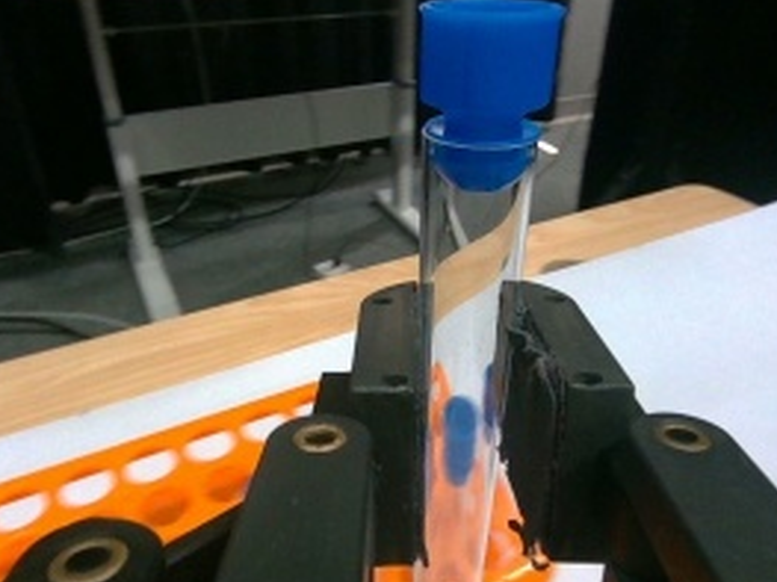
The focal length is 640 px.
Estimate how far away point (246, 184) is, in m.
2.105
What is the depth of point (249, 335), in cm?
42.2
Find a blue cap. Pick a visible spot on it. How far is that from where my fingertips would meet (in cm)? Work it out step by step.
Where the fingertips would meet: at (460, 354), depth ≈ 11.2 cm
Blue cap: at (491, 36), depth ≈ 6.0 cm
Forward = object depth - fingertip depth = 6.0 - 11.2 = -5.2 cm
Right of the fingertips ≈ -0.2 cm
Down from the fingertips ≈ -3.3 cm
Distance = √(forward² + right² + down²) = √((-5.2)² + (-0.2)² + (-3.3)²) = 6.2 cm
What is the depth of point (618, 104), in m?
1.441
